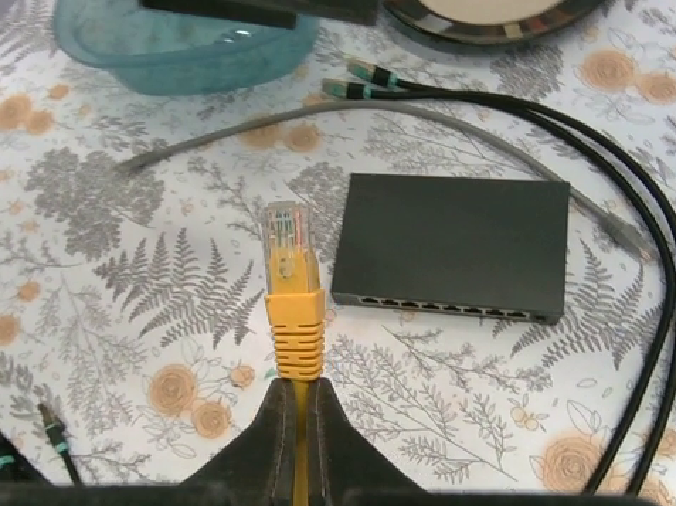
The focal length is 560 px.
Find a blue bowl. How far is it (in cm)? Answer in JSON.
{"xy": [105, 23], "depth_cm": 58.2}
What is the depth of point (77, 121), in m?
0.546
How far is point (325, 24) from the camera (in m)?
0.516
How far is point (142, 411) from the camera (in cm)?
43.1
